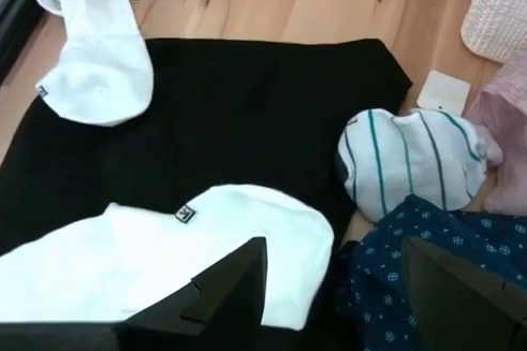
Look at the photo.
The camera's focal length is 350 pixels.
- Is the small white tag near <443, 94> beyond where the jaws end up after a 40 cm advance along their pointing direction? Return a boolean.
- False
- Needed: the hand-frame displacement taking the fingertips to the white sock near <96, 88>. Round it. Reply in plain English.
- 16 cm to the left, 4 cm up and 17 cm forward, gripper frame.
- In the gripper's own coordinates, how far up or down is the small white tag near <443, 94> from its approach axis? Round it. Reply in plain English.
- Jog 4 cm up.
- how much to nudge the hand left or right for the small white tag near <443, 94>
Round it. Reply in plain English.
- Looks like 10 cm to the right.
